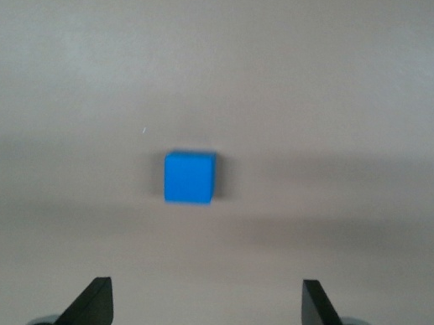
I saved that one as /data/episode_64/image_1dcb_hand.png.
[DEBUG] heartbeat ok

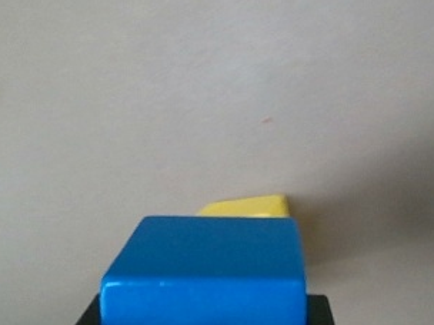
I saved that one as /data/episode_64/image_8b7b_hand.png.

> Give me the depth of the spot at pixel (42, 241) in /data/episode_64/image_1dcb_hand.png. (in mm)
416 millimetres
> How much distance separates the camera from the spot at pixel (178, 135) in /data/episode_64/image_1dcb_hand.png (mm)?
380 millimetres
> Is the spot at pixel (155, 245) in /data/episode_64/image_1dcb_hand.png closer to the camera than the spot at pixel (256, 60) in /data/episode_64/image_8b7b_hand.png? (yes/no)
no
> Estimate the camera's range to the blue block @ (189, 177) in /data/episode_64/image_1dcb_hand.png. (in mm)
335 millimetres
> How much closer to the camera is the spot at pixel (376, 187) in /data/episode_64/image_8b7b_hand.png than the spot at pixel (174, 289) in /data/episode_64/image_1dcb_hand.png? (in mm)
93 millimetres
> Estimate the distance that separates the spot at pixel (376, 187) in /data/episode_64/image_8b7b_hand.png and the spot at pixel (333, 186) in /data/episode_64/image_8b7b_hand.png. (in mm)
25 millimetres
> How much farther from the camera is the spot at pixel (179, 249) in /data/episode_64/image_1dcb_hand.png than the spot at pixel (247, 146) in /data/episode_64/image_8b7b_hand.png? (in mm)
63 millimetres
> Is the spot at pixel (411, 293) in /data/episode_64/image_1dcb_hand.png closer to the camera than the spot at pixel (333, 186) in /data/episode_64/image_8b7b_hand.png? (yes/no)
no
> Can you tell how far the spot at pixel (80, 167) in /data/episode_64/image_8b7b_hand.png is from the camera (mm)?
380 millimetres
